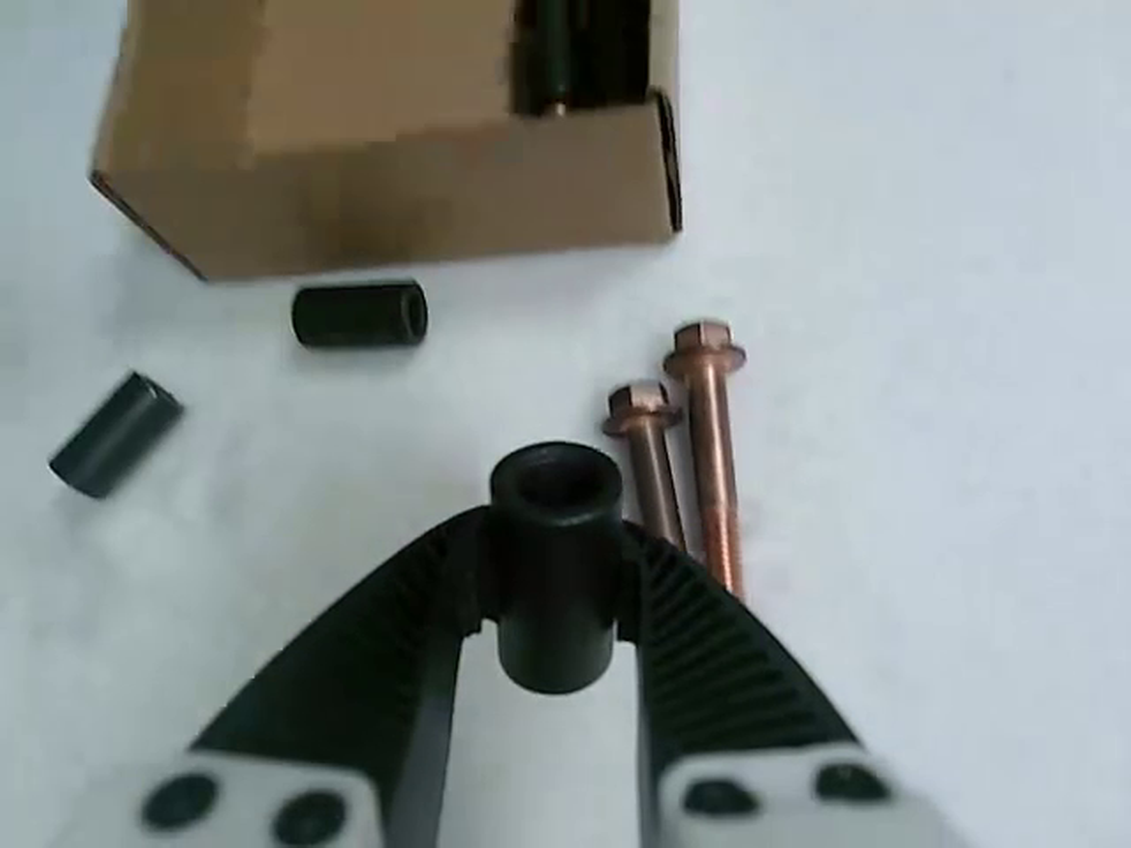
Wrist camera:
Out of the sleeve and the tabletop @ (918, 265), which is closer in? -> sleeve
